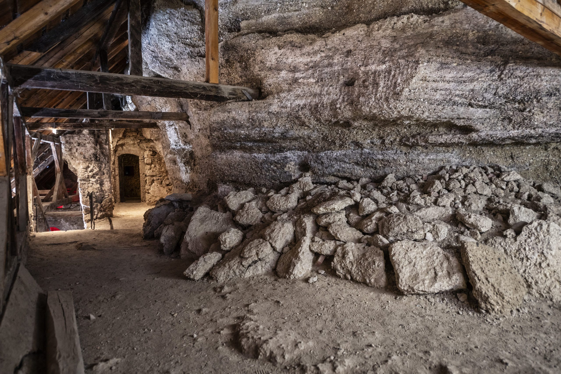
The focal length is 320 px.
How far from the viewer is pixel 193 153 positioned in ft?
24.1

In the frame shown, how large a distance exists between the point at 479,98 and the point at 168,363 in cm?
396

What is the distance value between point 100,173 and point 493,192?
10086mm

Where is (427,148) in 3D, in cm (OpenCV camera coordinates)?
(194, -51, 418)

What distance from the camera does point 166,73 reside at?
5.52 meters

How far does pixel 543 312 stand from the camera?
8.76 feet

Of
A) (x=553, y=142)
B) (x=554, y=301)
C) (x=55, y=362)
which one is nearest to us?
(x=55, y=362)

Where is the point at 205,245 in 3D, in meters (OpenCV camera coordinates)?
(-1.08, 0.84, 4.56)

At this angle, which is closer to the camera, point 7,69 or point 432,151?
point 7,69

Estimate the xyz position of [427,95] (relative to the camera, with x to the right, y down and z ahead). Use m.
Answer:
(1.69, -1.05, 3.64)

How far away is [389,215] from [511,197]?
1368 millimetres

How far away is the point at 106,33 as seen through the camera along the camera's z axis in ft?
16.0

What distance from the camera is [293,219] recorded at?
4.12m

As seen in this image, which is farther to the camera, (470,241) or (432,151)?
(432,151)

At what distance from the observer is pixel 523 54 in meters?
3.38

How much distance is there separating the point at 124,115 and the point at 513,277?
636cm

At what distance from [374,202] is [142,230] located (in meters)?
5.56

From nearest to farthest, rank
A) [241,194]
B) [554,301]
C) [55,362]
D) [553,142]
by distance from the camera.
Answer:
[55,362], [554,301], [553,142], [241,194]

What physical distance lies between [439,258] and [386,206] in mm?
910

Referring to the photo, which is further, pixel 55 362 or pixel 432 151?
pixel 432 151

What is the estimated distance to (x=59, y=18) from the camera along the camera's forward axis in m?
3.79

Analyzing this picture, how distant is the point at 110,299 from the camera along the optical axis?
131 inches

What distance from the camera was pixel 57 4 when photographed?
300cm
